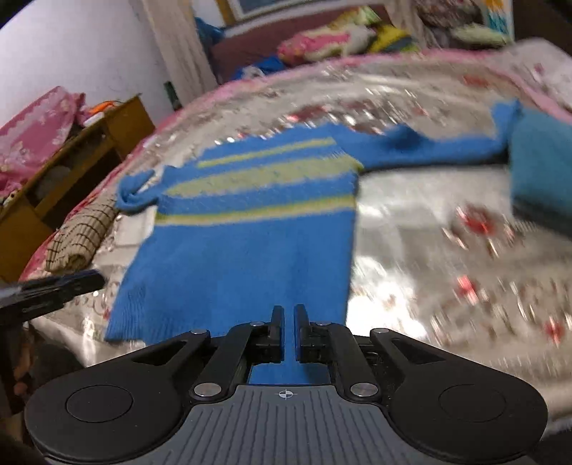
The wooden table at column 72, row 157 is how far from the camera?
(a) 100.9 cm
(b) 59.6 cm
a
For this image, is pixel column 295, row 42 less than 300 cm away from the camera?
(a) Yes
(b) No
a
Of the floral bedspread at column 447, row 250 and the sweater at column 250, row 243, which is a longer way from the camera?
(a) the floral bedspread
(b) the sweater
b
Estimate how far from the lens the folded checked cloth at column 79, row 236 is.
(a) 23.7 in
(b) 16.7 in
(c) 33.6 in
b
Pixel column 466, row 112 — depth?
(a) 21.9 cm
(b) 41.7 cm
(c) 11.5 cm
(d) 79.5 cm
b
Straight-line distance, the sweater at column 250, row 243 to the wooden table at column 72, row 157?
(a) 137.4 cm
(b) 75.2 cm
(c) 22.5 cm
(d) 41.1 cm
a
